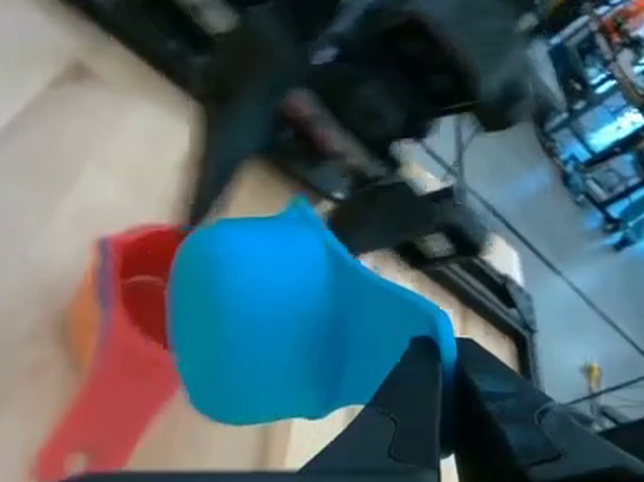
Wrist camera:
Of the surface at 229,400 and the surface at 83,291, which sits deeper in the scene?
the surface at 83,291

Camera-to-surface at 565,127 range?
449 centimetres

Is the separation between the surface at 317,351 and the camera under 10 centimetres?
no

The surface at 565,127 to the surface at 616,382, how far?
242 centimetres

